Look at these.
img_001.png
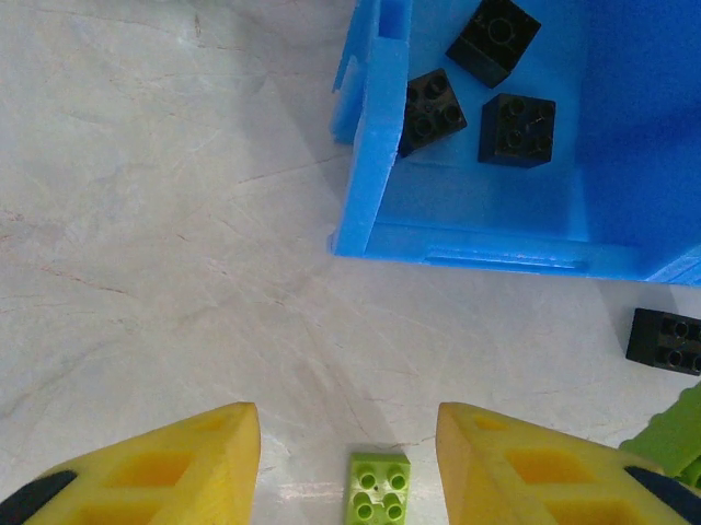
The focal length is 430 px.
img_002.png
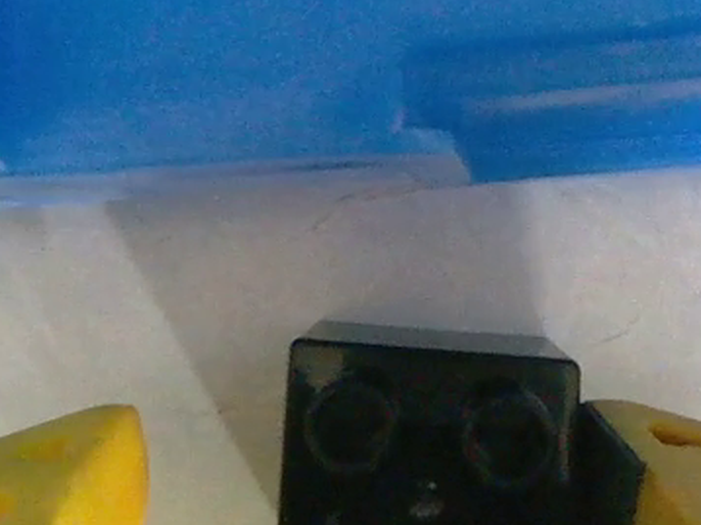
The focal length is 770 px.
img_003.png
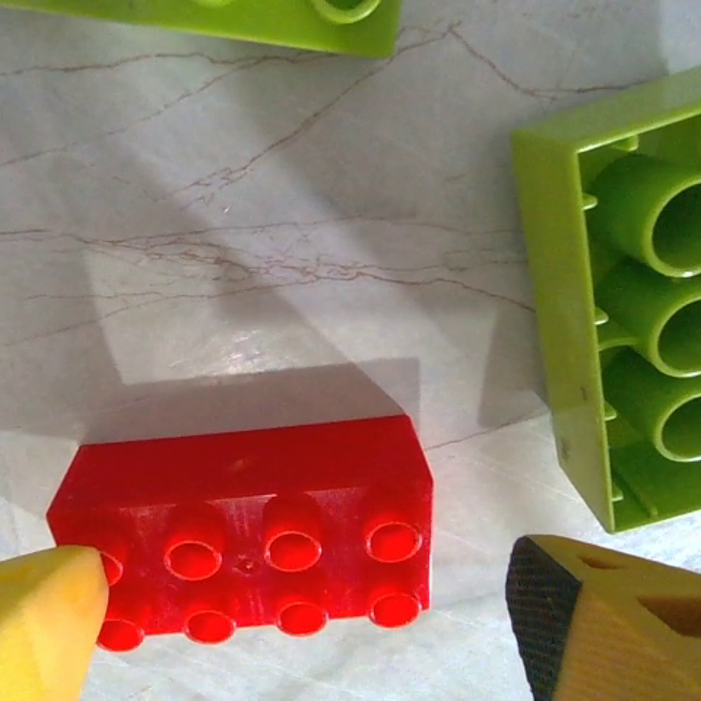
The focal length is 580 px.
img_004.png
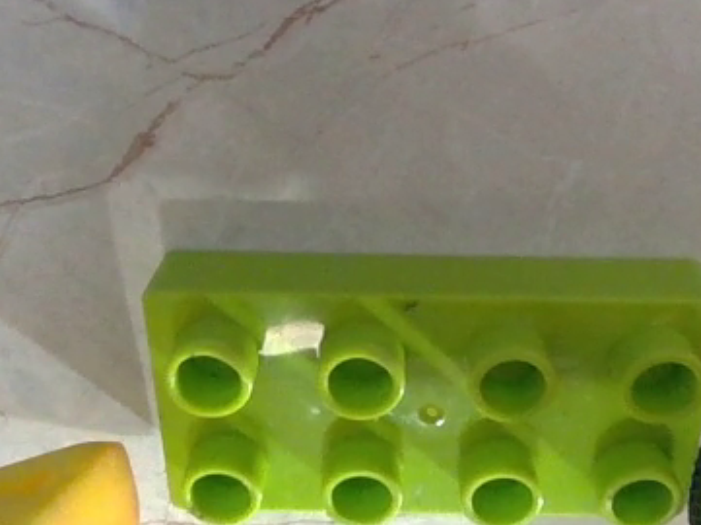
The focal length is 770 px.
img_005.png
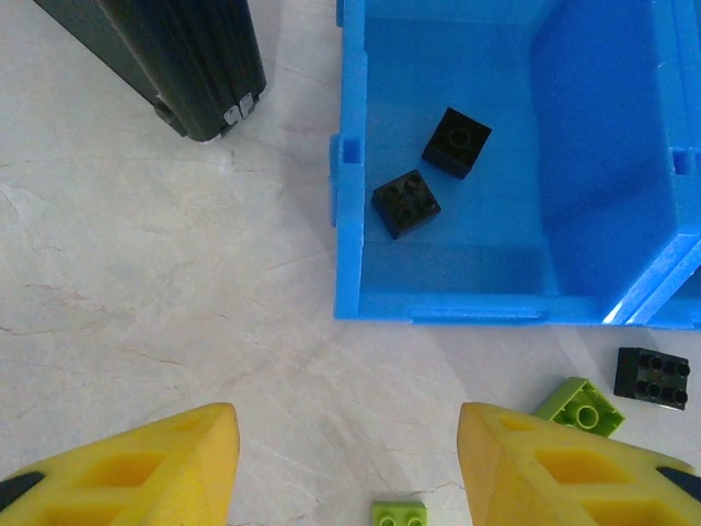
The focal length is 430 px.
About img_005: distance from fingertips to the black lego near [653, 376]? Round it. The black lego near [653, 376] is 25 cm away.
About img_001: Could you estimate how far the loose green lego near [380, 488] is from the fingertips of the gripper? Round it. 16 cm.
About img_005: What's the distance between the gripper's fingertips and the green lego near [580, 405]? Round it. 21 cm in a straight line.
